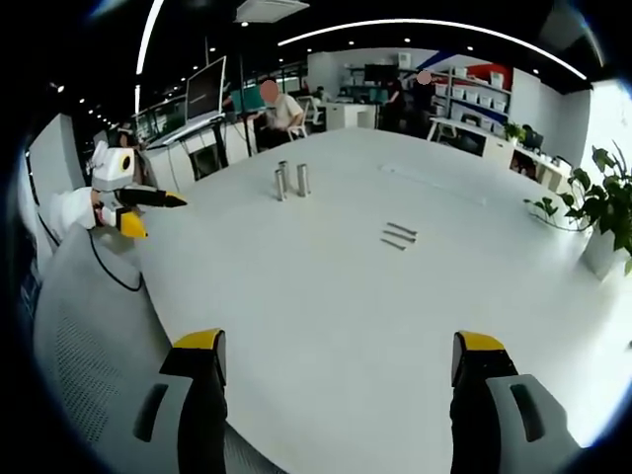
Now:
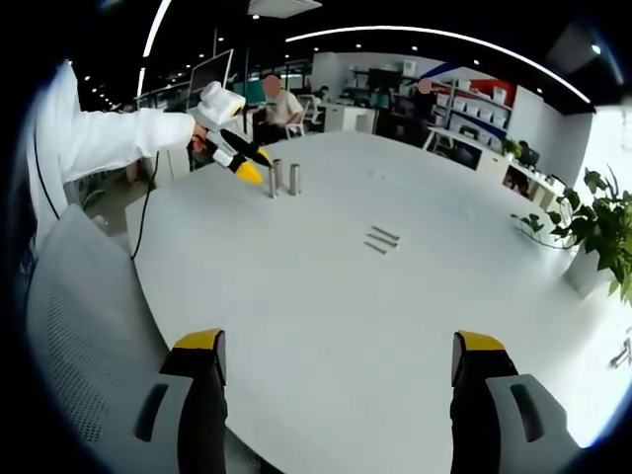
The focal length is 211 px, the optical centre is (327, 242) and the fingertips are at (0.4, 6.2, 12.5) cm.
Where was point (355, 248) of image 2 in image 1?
[371, 246]
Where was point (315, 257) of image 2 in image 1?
[330, 258]
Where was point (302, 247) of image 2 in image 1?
[316, 249]
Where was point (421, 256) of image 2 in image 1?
[439, 249]
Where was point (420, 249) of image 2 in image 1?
[435, 242]
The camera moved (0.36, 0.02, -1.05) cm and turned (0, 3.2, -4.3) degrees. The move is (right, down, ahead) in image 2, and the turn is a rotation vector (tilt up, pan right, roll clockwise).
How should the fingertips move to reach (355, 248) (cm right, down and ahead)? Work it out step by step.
In image 1: (371, 246)
Lens distortion: small
Corrected for the turn = (371, 246) rotated by (0, -3.2, 4.3) degrees = (358, 249)
Disparity in x = 358 - 355 = 3 px, too small to triangulate
Estimated depth ≈ 31.2 cm
Right of the camera = (x - centre x) × depth / focal length = (355 - 327) × 31.2 / 211 = 4.1 cm
Down from the camera = (y - centre y) × depth / focal length = (248 - 242) × 31.2 / 211 = 0.9 cm
From the fingertips = (right, down, depth) - fingertips = (4.1, 0.9, 31.2) - (0.4, 6.2, 12.5) = (3.7, -5.3, 18.7) cm
Would closing now pinch that exact spot? no
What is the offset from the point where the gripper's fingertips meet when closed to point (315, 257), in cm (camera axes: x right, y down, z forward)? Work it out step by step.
In image 1: (330, 258)
Lens distortion: small
Corrected for the turn = (330, 258) rotated by (0, -3.2, 4.3) degrees = (317, 258)
Disparity in x = 317 - 315 = 2 px, too small to triangulate
Estimated depth ≈ 29.2 cm
Right of the camera = (x - centre x) × depth / focal length = (315 - 327) × 29.2 / 211 = -1.7 cm
Down from the camera = (y - centre y) × depth / focal length = (257 - 242) × 29.2 / 211 = 2.1 cm
From the fingertips = (right, down, depth) - fingertips = (-1.7, 2.1, 29.2) - (0.4, 6.2, 12.5) = (-2.1, -4.1, 16.7) cm
Would closing now pinch that exact spot? no
